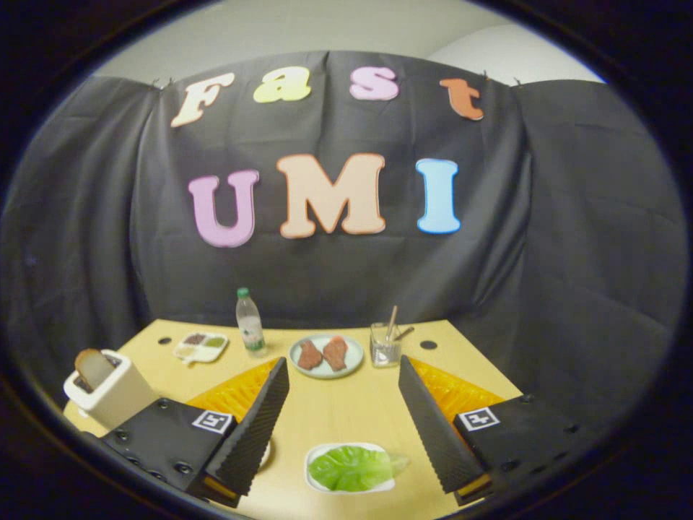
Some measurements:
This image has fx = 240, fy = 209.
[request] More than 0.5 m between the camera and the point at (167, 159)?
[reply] Yes.
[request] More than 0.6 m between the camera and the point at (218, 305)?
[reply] Yes.
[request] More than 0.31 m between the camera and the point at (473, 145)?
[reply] Yes.
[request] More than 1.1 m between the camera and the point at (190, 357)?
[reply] No.
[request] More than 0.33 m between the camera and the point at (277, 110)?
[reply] Yes.
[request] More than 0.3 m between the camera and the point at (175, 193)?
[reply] Yes.
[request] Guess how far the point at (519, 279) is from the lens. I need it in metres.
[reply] About 0.817 m.
